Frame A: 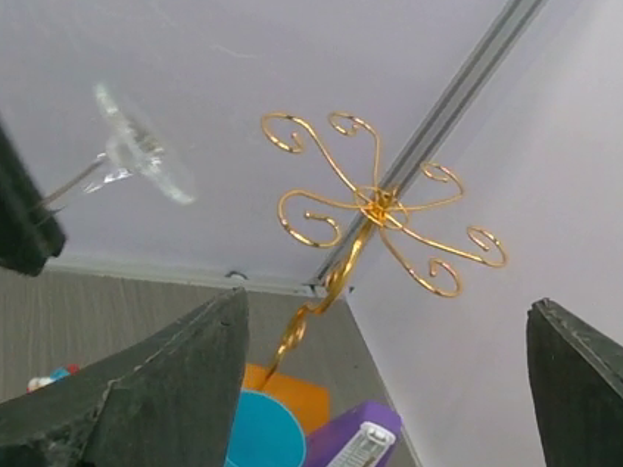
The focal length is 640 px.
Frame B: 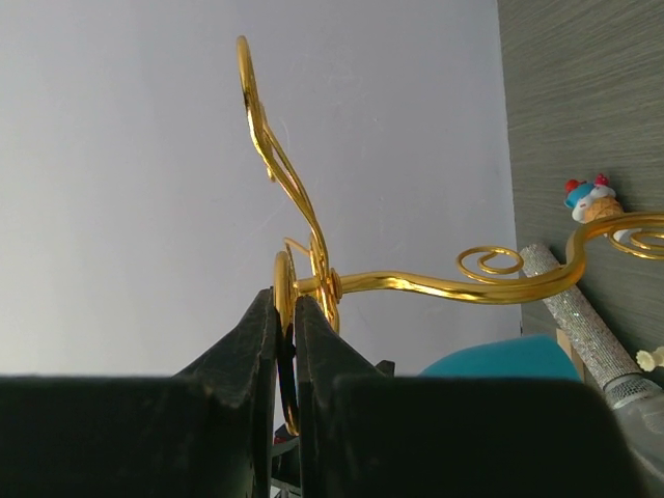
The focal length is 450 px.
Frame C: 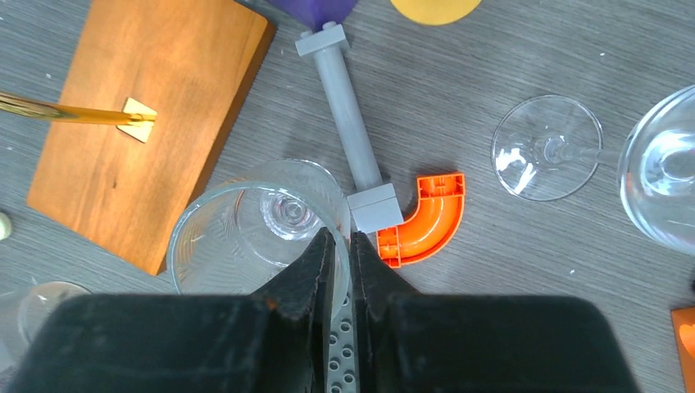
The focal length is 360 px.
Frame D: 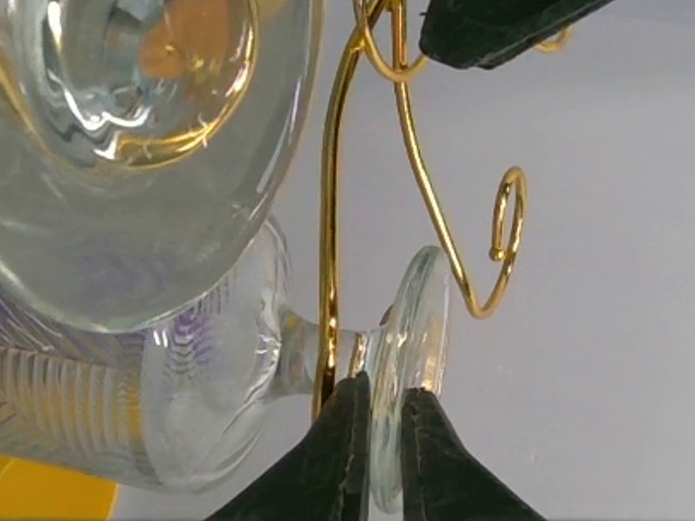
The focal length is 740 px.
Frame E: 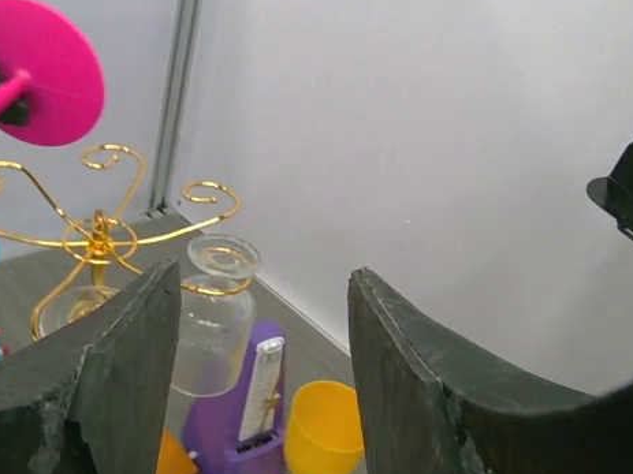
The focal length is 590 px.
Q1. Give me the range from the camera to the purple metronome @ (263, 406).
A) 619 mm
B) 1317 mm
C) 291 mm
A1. A

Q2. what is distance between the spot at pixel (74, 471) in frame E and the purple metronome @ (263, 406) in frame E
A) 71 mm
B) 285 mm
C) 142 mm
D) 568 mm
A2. D

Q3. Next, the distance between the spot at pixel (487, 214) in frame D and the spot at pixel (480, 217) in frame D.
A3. 7 mm.

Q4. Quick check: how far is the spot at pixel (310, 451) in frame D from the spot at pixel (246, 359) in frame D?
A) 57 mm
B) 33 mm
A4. A

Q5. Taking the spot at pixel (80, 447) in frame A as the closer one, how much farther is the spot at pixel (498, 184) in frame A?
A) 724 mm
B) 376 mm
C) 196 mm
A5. A

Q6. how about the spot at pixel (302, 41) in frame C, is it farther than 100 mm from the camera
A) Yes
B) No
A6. A

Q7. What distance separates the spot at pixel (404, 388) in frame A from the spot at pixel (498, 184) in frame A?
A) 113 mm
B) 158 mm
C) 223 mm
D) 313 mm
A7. D

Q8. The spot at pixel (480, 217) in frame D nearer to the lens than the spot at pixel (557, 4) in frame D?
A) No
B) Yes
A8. A

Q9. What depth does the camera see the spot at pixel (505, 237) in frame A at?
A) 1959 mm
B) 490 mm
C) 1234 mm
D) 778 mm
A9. D

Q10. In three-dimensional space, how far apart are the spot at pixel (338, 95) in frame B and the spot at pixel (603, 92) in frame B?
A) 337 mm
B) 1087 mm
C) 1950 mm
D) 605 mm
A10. A

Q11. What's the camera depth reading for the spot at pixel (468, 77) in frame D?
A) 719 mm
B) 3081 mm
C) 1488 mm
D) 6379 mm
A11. A

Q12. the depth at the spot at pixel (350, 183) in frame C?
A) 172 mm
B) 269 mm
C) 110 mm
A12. B

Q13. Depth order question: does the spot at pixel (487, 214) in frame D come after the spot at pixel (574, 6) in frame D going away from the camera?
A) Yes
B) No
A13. A

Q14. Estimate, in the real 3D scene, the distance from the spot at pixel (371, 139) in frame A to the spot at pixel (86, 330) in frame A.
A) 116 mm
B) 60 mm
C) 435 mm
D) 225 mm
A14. C

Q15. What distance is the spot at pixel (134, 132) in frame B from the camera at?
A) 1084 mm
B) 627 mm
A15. B

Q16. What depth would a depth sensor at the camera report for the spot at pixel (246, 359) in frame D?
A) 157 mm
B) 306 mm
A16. A

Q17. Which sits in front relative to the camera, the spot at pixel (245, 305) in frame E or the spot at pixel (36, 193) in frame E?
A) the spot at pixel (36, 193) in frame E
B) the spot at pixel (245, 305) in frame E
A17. B

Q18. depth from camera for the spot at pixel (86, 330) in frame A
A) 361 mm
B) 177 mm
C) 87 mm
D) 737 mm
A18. D

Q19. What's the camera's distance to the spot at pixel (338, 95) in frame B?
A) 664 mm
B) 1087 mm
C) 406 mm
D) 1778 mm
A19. A

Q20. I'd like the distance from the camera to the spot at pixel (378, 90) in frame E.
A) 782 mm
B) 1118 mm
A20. A

